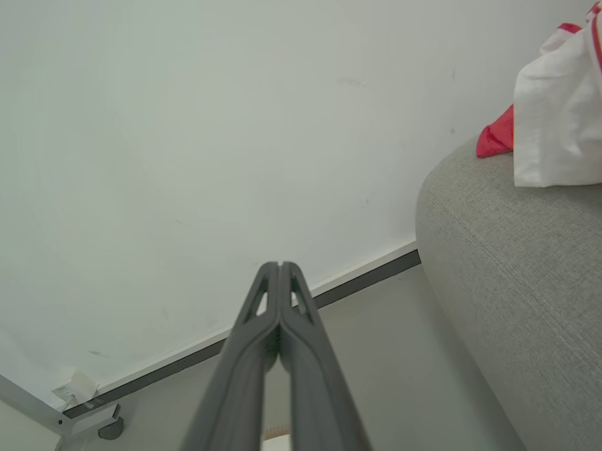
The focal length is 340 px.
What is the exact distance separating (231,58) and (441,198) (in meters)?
0.412

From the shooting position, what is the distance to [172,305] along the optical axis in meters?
0.801

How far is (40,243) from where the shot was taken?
70.1 centimetres

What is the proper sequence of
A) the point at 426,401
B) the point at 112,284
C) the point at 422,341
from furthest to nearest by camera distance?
the point at 112,284 → the point at 422,341 → the point at 426,401

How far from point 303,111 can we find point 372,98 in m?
0.123

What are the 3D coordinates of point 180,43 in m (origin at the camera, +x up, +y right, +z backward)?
(0.297, -0.198, -0.549)

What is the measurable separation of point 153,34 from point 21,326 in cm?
81.8

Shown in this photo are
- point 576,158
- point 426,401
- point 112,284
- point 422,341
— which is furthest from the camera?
point 112,284

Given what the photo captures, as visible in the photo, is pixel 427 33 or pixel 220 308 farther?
pixel 220 308

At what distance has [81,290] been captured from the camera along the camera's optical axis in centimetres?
76.6

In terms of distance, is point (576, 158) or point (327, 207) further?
point (327, 207)

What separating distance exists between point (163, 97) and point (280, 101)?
0.673 feet

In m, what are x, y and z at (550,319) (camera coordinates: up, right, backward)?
(-0.063, 0.167, -0.221)

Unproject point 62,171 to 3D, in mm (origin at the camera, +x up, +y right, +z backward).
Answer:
(109, -473, -633)

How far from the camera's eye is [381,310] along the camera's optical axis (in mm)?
731

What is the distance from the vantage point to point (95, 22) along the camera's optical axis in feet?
1.727

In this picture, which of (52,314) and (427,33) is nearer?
(427,33)

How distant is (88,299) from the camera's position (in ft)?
2.554

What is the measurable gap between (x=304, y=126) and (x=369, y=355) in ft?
1.525

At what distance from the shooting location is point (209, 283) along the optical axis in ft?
2.544

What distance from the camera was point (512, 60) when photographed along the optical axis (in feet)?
1.942

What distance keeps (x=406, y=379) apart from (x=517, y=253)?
15.79 inches

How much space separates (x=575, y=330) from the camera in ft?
0.668
